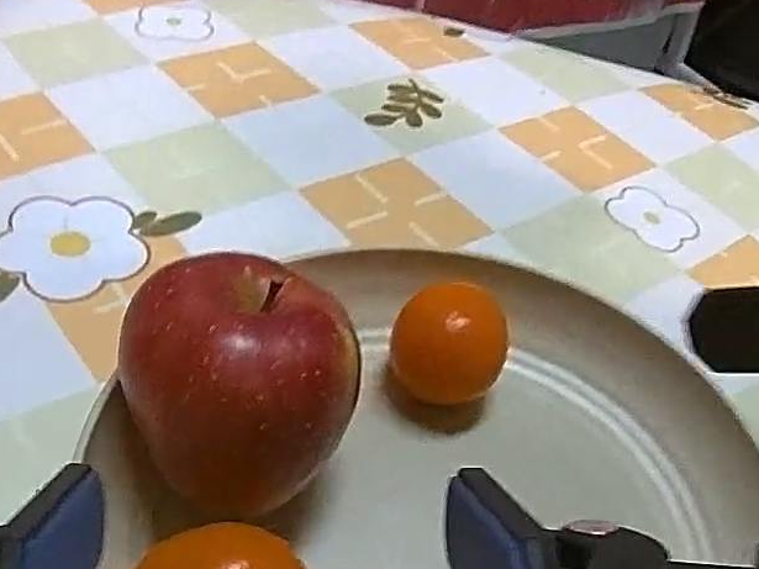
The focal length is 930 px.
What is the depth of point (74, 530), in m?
0.12
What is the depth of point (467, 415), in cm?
27.6
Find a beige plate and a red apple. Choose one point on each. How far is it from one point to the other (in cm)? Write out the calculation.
Beige plate: pixel (594, 422), depth ≈ 27.7 cm
Red apple: pixel (237, 356), depth ≈ 20.8 cm
Gap in the image plane ≈ 11.3 cm
Depth gap = 27.7 - 20.8 = 6.9 cm
Straight-line distance = √(gap in the image plane² + depth gap²) = √(11.3² + 6.9²) = 13.2 cm
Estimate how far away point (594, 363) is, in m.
0.28
